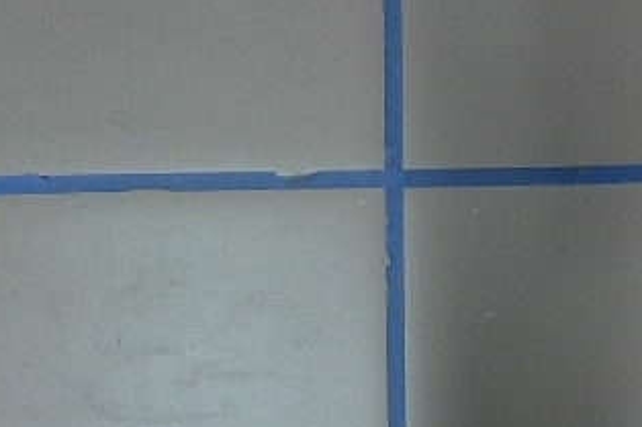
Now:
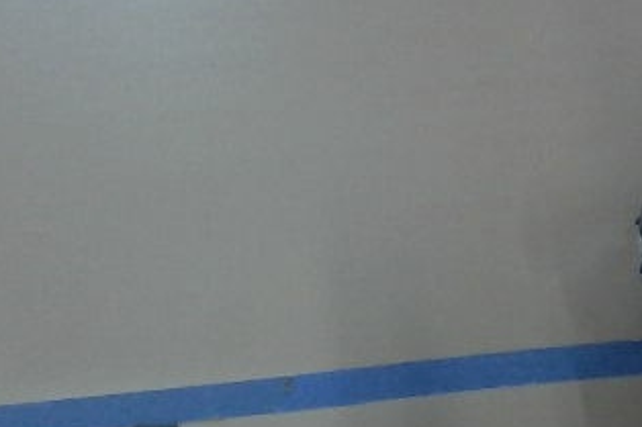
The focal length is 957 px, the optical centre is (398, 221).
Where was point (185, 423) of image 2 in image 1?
[530, 187]
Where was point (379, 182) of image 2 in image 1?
[640, 61]
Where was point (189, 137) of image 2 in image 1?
[534, 24]
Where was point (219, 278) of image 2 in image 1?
[549, 110]
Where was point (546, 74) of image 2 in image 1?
out of view
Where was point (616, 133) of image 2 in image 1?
out of view
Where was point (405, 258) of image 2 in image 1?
out of view
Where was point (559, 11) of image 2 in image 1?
out of view
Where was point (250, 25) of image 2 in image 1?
out of view
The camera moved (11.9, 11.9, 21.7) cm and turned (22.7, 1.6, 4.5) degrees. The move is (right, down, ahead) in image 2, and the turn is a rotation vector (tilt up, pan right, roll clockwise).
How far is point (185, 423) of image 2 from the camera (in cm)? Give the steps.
Same point in image 1: (530, 187)
Lens distortion: small
With the camera's turn undone = (530, 187) rotated by (-22.7, -1.6, -4.5) degrees = (523, 571)
Shift in x = 523 - 185 = 338 px
Pixels from centre = 523 - 398 = 125 px
Depth = (focal length × move right - pixels from centre × move ahead) / shift = (957 × 11.9 - 125 × 21.7) / 338 = (11388.3 - 2712.5) / 338 = 8675.8 / 338 = 25.7 cm
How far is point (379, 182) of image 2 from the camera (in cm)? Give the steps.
Same point in image 1: (640, 61)
Lens distortion: small
With the camera's turn undone = (640, 61) rotated by (-22.7, -1.6, -4.5) degrees = (615, 427)
Shift in y = 427 - 182 = 245 px
Pixels from centre = 427 - 221 = 206 px
Depth = (focal length × move down - pixels from centre × move ahead) / shift = (957 × 11.9 - 206 × 21.7) / 245 = (11388.3 - 4470.2) / 245 = 6918.1 / 245 = 28.2 cm
